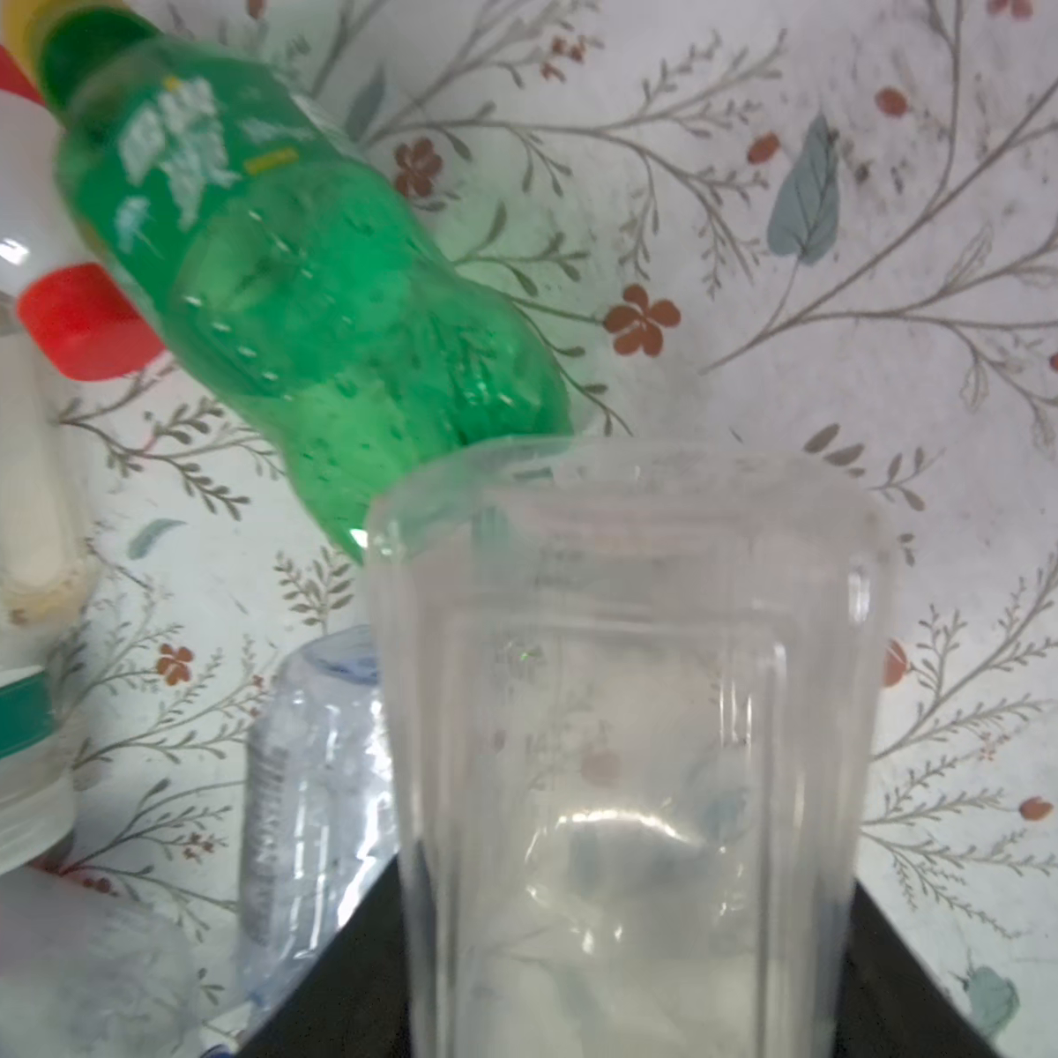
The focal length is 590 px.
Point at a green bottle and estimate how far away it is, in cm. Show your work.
Location: (289, 302)
Opposite edges: (155, 330), (359, 157)
Size in the image = √((359 - 155)² + (330 - 157)²) = 267 px
True size ≈ 5.3 cm
Distance from the camera = focal length · true size / size in the image = 590 · 5.3 / 267 = 11.7 cm
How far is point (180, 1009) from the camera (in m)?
0.202
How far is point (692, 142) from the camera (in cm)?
15.1
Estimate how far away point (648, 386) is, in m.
0.158
